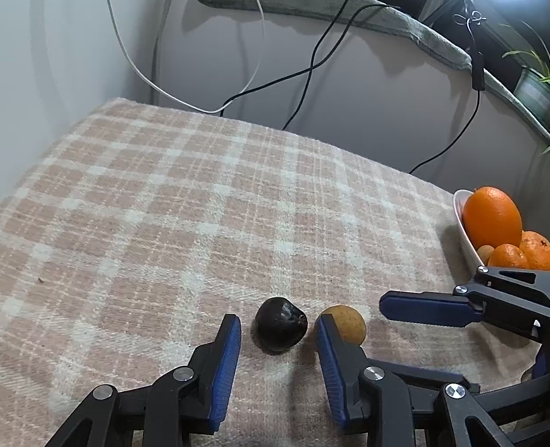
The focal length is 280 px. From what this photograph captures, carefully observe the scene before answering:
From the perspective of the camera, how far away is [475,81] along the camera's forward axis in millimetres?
312

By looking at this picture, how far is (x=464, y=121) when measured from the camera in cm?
39.5

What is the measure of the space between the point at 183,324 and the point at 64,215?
0.359ft

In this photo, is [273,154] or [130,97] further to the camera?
[130,97]

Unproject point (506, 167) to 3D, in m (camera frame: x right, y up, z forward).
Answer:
(0.514, 0.142, 0.441)

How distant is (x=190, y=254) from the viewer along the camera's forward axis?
0.149 metres

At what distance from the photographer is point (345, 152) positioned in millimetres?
290

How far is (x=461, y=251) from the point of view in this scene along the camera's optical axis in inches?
9.09

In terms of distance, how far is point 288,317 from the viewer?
0.393 ft

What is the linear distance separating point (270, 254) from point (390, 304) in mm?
77

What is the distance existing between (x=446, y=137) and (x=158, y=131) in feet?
1.563

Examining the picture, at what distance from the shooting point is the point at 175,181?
0.187 meters

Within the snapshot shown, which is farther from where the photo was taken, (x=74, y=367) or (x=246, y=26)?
(x=246, y=26)

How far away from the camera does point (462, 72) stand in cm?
33.2

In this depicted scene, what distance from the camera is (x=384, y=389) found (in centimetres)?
6.5

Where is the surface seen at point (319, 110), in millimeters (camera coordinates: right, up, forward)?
(72, 188, 422)

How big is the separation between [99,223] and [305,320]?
133mm

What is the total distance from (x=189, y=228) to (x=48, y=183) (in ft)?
0.400

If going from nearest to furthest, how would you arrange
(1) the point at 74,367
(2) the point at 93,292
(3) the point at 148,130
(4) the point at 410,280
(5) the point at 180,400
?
(5) the point at 180,400 → (1) the point at 74,367 → (2) the point at 93,292 → (4) the point at 410,280 → (3) the point at 148,130

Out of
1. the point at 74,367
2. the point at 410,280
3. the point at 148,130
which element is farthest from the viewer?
the point at 148,130

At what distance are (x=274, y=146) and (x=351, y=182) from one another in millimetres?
79

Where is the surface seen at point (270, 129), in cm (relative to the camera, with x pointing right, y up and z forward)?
(-0.4, 9.8, 27.4)

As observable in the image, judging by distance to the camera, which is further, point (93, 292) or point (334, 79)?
point (334, 79)
